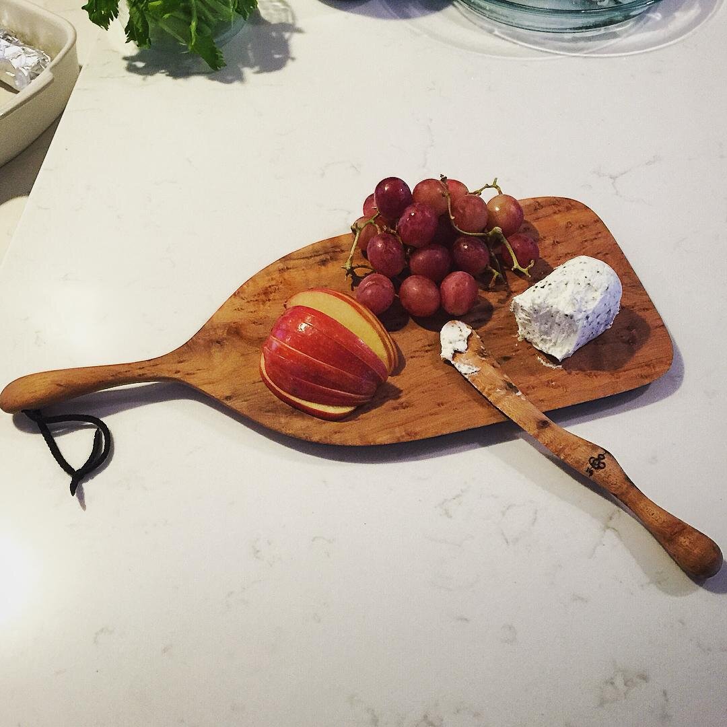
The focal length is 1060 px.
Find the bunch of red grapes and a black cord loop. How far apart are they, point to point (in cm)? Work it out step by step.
Bunch of red grapes: at (436, 245), depth ≈ 58.7 cm
Black cord loop: at (95, 451), depth ≈ 56.7 cm
Difference across the image ≈ 21.6 cm
Depth difference = 58.7 - 56.7 = 2.0 cm
Total distance = √(difference across the image² + depth difference²) = √(21.6² + 2.0²) = 21.7 cm
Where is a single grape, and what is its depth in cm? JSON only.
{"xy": [417, 225], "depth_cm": 57.3}
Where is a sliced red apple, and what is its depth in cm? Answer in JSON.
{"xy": [328, 342], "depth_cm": 55.2}
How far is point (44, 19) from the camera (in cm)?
73.5
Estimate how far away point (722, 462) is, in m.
0.57
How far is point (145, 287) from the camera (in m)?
0.64
